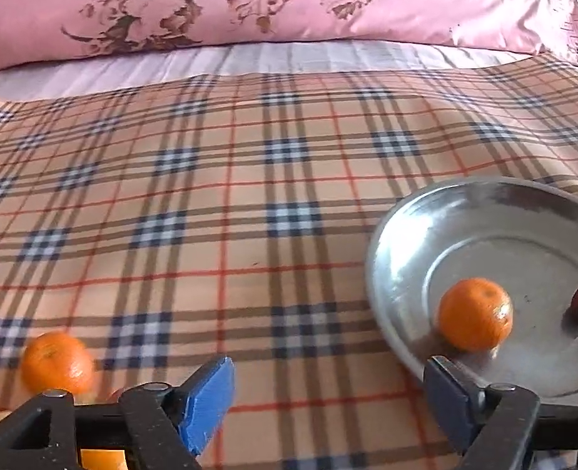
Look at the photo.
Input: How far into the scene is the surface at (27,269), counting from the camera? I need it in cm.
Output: 31.0 cm
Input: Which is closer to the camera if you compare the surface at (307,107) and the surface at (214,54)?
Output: The surface at (307,107)
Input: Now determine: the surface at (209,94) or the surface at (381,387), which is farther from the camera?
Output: The surface at (209,94)
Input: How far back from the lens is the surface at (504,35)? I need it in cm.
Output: 76.2 cm
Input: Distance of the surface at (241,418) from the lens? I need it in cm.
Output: 21.7 cm
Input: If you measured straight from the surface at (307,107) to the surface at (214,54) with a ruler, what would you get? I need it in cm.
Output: 31.5 cm
